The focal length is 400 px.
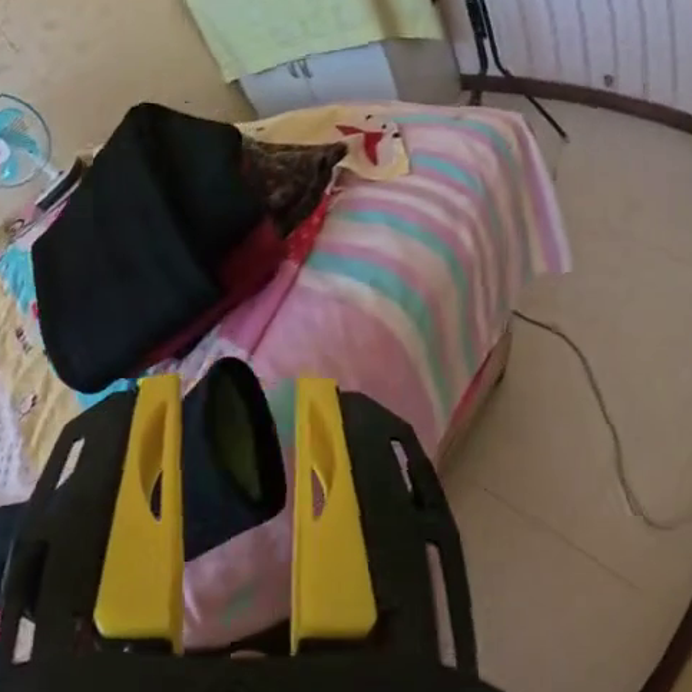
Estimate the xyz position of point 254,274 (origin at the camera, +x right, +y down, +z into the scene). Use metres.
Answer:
(-0.092, -0.076, 0.409)

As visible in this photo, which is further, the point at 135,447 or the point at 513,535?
the point at 513,535

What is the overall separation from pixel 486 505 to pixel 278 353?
2.333 ft

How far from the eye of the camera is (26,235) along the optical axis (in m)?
1.07

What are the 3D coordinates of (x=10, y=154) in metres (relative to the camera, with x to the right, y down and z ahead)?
(-1.087, -0.724, 0.976)

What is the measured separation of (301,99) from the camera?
175.9cm

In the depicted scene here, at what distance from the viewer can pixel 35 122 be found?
0.97 metres

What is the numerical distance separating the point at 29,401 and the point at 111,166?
449 mm

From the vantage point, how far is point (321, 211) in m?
0.51

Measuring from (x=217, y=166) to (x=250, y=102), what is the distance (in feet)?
6.74

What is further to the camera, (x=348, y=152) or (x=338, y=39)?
(x=338, y=39)

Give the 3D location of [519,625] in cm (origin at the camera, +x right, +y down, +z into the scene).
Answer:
(41.1, 55.8, 71.0)

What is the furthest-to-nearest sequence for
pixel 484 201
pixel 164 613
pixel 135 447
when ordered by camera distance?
pixel 484 201, pixel 135 447, pixel 164 613

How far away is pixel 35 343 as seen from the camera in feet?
2.12

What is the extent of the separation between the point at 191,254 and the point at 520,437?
89.8cm

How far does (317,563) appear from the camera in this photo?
66 millimetres

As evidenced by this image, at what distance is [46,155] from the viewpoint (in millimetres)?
1086

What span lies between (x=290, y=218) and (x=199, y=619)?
17.82 inches

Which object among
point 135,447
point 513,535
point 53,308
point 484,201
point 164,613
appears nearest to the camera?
point 164,613

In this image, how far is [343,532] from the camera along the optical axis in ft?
0.24

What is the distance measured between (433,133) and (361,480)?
61.5 cm

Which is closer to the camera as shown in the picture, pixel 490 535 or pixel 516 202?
pixel 516 202

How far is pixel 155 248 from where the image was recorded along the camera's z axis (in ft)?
1.13
